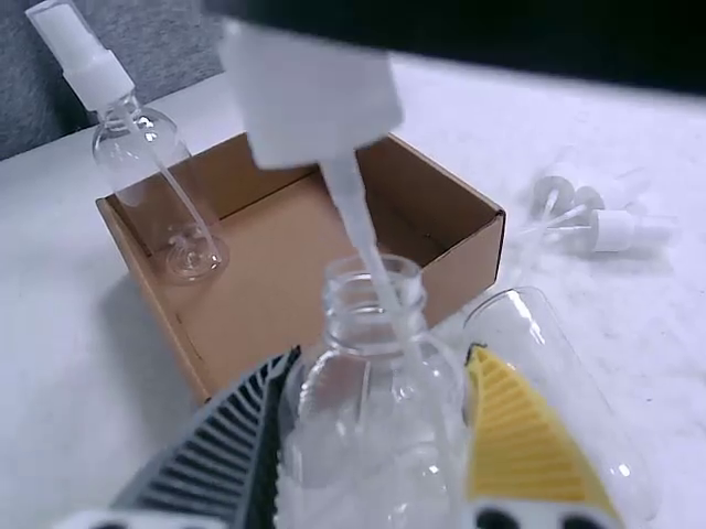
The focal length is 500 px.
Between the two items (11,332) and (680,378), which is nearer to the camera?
(680,378)

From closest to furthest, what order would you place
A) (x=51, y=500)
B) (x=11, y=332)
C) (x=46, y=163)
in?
(x=51, y=500)
(x=11, y=332)
(x=46, y=163)

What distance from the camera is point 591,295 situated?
0.868 ft

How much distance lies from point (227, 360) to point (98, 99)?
13.4 cm

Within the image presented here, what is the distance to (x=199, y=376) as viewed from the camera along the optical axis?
19.2cm

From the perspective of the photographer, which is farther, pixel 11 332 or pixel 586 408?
pixel 11 332

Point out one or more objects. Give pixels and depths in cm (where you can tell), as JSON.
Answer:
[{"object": "capped bottle", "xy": [149, 164], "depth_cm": 24.0}, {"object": "open bottle", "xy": [376, 331]}, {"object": "cardboard box", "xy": [470, 258], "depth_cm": 23.8}]

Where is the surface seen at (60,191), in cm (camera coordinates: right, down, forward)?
(-21.6, -5.5, 36.8)

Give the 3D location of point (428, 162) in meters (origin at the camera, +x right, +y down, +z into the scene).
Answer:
(0.040, -0.055, 0.264)

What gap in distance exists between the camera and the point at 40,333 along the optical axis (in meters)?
0.283

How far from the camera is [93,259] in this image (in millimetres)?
318

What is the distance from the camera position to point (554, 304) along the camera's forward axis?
0.264 meters

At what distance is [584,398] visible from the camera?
8.94 inches

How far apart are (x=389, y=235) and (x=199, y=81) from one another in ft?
0.840

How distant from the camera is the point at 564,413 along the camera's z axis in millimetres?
223

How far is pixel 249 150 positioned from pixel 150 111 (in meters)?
0.077

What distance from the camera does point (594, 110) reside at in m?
0.375

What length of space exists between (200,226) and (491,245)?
0.159 m
